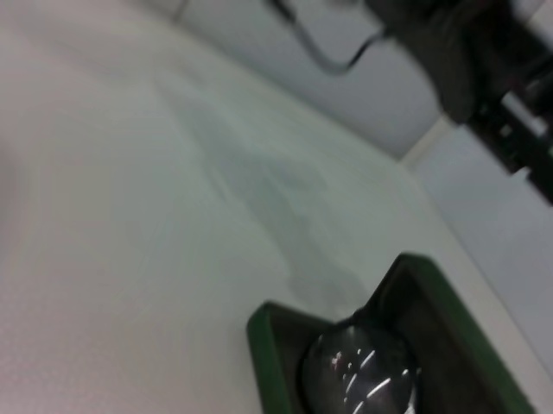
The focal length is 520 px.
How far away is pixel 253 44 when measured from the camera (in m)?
0.624

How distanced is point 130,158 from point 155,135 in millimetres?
42

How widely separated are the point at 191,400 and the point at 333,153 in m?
0.379

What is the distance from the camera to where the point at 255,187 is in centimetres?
37.3

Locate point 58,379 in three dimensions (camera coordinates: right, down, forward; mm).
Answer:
(-76, 58, 179)

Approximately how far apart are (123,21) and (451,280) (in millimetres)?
377

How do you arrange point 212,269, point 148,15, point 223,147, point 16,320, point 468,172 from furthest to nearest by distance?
point 468,172 → point 148,15 → point 223,147 → point 212,269 → point 16,320

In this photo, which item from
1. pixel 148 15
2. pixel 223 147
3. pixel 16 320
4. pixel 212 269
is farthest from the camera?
pixel 148 15

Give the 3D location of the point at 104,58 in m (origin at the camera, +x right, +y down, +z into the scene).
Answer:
(-0.127, -0.108, 0.376)

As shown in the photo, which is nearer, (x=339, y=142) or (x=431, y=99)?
(x=339, y=142)

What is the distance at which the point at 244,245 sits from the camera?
1.015 ft

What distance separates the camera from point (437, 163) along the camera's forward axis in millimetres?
701

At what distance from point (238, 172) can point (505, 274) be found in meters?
0.339

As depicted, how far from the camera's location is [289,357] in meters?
0.253

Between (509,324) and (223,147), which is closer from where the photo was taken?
(223,147)

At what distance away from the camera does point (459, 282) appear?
509 millimetres

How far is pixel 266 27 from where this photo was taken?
24.23 inches

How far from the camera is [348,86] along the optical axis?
0.681 m

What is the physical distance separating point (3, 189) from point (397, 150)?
600 mm

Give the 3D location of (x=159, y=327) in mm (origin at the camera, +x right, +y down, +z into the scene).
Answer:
(-52, 50, 223)

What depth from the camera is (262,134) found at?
1.504 feet

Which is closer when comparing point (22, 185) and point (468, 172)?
point (22, 185)

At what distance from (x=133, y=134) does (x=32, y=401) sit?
0.188m
